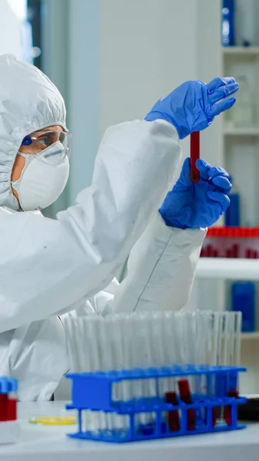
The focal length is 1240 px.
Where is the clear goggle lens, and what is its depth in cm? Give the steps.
Pixel: (49, 146)
Endpoints: (21, 144), (70, 147)
Span in pixels = √((70 - 21)² + (147 - 144)²) = 49 px
Real span ≈ 8.8 cm
Distance = focal length · real span / span in pixels = 1240 · 8.8 / 49 = 222.7 cm
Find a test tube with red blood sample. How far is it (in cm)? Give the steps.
Pixel: (194, 156)
Endpoints: (194, 182), (195, 131)
Span in pixels = √((195 - 194)² + (182 - 131)²) = 51 px
Real span ≈ 8.9 cm
Distance = focal length · real span / span in pixels = 1240 · 8.9 / 51 = 216.4 cm
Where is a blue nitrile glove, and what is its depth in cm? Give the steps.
Pixel: (194, 104)
Endpoints: (147, 121), (238, 87)
Span in pixels = √((238 - 147)² + (121 - 87)²) = 97 px
Real span ≈ 15.7 cm
Distance = focal length · real span / span in pixels = 1240 · 15.7 / 97 = 200.7 cm
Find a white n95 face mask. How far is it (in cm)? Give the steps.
Pixel: (41, 179)
Endpoints: (24, 210), (58, 143)
Span in pixels = √((58 - 24)² + (210 - 143)²) = 75 px
Real span ≈ 13.8 cm
Distance = focal length · real span / span in pixels = 1240 · 13.8 / 75 = 228.2 cm
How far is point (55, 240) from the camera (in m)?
1.91
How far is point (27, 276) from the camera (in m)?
1.94
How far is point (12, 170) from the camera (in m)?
2.25
